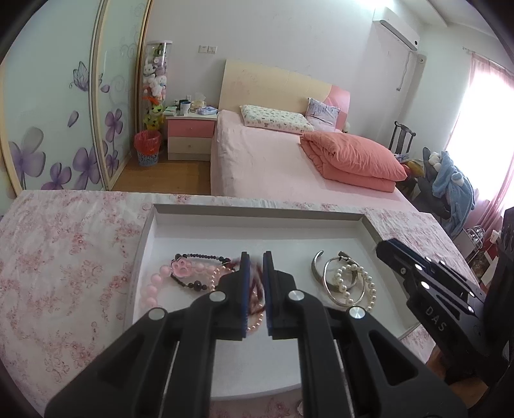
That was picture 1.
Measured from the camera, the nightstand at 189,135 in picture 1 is 163.9 cm away.
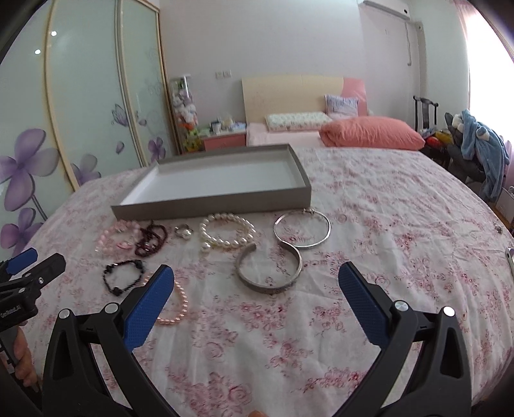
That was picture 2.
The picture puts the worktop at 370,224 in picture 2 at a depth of 22.8 cm.
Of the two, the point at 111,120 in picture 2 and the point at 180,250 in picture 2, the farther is the point at 111,120 in picture 2.
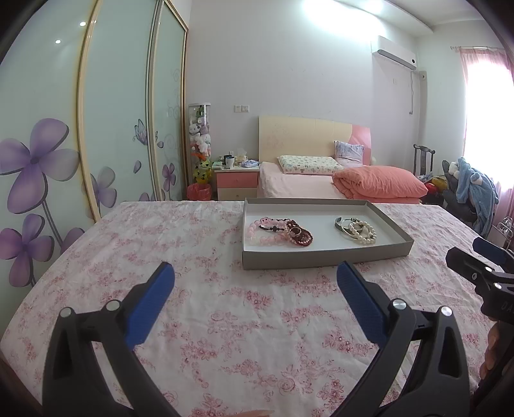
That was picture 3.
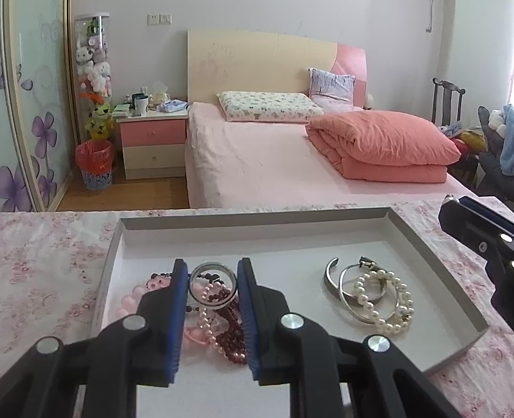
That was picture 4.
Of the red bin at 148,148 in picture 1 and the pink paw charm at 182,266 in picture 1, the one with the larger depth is the red bin.
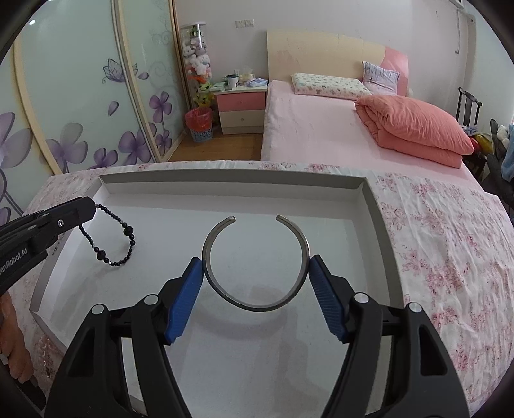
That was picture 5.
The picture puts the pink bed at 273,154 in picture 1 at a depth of 122.5 cm.
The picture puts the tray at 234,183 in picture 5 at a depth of 19.5 cm.
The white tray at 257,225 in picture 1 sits 26.6 cm from the camera.
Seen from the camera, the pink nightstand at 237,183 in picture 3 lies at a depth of 206.0 cm.
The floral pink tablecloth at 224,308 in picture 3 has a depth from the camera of 22.1 cm.
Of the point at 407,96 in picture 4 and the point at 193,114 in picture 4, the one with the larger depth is the point at 407,96 in picture 4.
